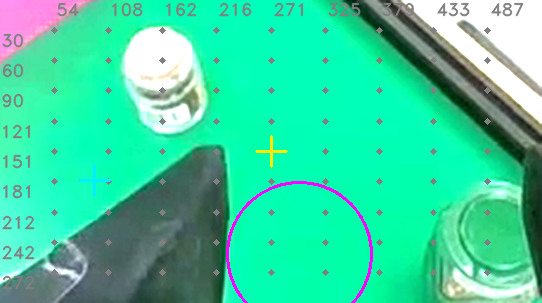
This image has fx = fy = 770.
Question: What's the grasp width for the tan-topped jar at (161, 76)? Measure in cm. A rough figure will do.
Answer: 4 cm

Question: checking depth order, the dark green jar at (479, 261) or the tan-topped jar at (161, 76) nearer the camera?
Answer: the dark green jar

